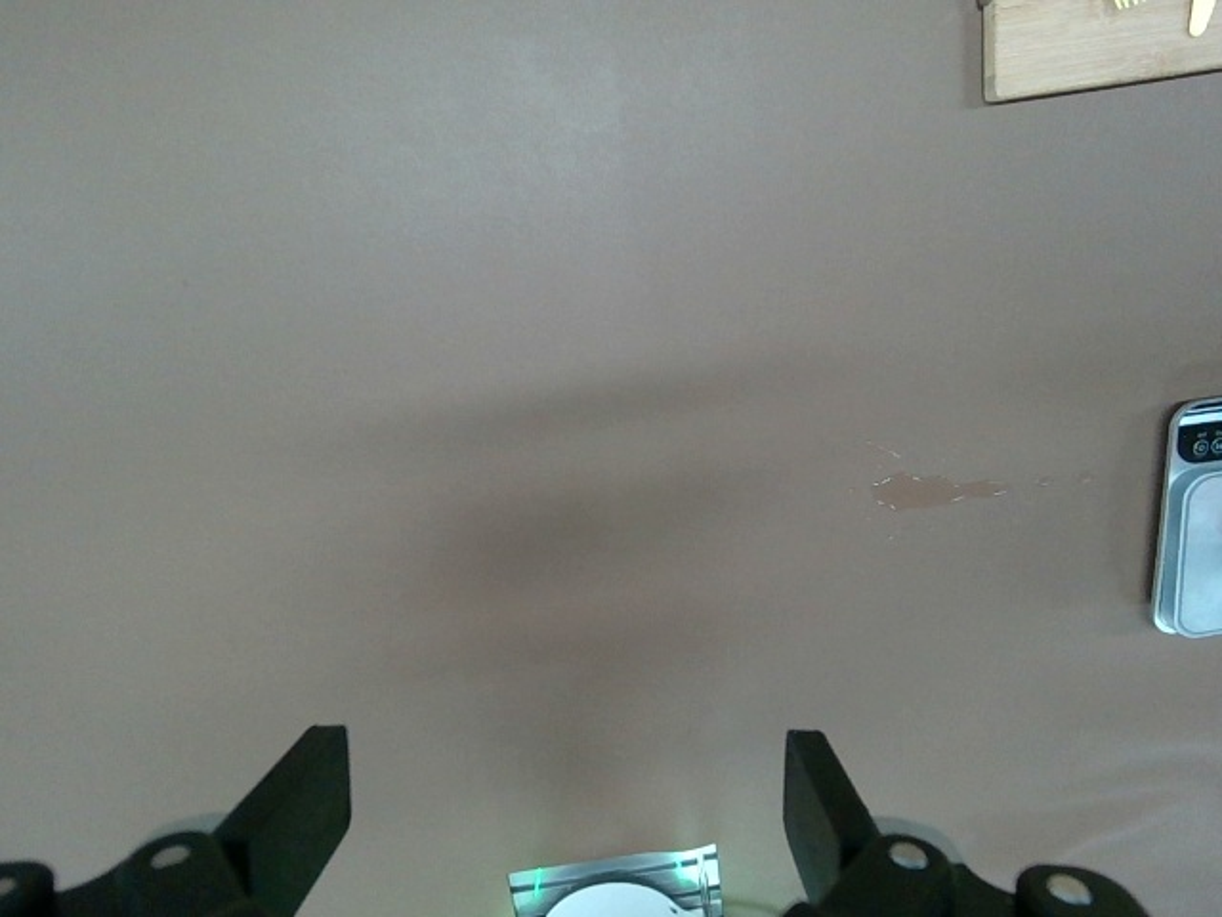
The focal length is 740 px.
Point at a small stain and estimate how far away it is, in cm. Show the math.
Pixel: (902, 491)
Edges: (873, 490), (1007, 490)
Size in the image = 1007 - 873 = 134 px
Physical size ≈ 11.1 cm
Distance from the camera = focal length × physical size / size in the image = 740 × 11.1 / 134 = 61.3 cm
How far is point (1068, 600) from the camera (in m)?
0.629
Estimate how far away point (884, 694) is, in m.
0.646
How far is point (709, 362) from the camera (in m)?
0.550
